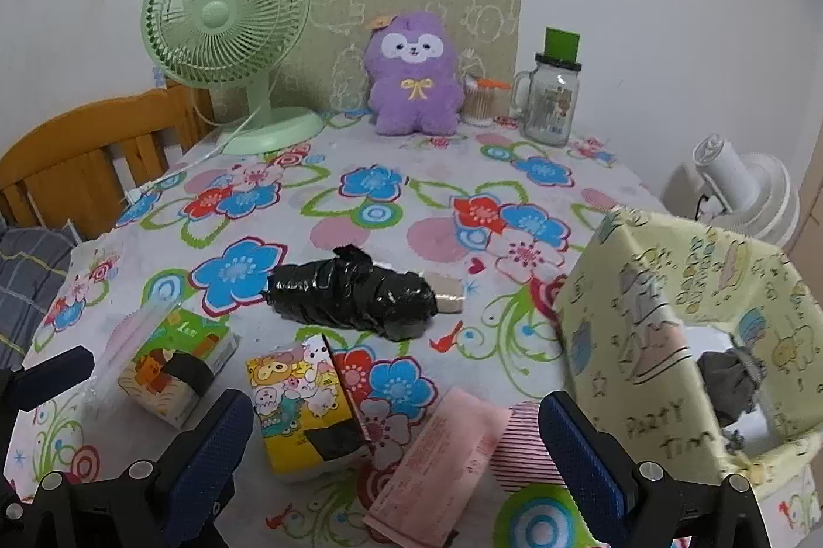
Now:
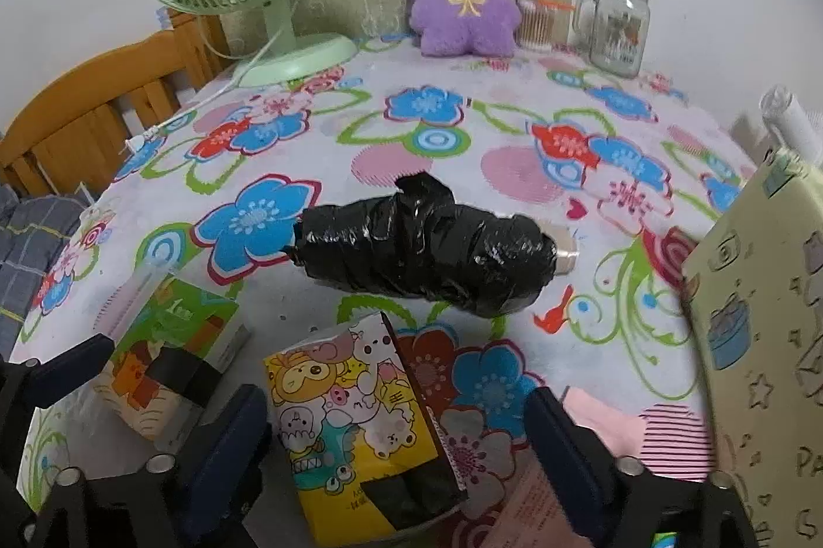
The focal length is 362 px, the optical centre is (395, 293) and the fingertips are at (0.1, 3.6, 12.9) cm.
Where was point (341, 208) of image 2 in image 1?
[299, 266]
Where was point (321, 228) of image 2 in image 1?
[285, 279]
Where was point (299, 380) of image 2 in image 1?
[269, 372]
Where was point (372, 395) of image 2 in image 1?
[313, 382]
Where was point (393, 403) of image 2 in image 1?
[325, 385]
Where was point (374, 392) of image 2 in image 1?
[315, 380]
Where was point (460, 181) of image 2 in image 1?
[389, 247]
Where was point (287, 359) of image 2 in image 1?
[261, 361]
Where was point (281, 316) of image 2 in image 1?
[256, 339]
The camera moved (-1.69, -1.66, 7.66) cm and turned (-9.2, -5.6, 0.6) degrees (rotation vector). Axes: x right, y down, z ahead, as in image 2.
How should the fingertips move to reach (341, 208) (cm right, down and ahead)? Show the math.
Same point in image 1: (299, 266)
Lens distortion: small
Without the rotation = (299, 266) rotated by (9.2, 5.6, -0.6) degrees = (334, 208)
Parallax in x = 334 - 341 = -7 px, too small to triangulate
Depth ≈ 14.7 cm
Right of the camera = (x - centre x) * depth / focal length = (341 - 395) * 14.7 / 362 = -2.2 cm
Down from the camera = (y - centre y) * depth / focal length = (208 - 293) * 14.7 / 362 = -3.5 cm
Offset = (right, down, depth) - fingertips = (-2.2, -3.5, 14.7) - (0.1, 3.6, 12.9) = (-2.3, -7.1, 1.8) cm
Between the fingers? no
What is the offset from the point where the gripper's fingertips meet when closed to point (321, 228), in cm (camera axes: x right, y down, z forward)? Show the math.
Same point in image 1: (285, 279)
Lens distortion: small
Without the rotation = (285, 279) rotated by (9.2, 5.6, -0.6) degrees = (321, 222)
Parallax in y = 222 - 228 = -6 px, too small to triangulate
Depth ≈ 14.3 cm
Right of the camera ≈ -3.0 cm
Down from the camera ≈ -2.7 cm
Offset = (right, down, depth) - fingertips = (-3.0, -2.7, 14.3) - (0.1, 3.6, 12.9) = (-3.1, -6.3, 1.4) cm
Between the fingers? no
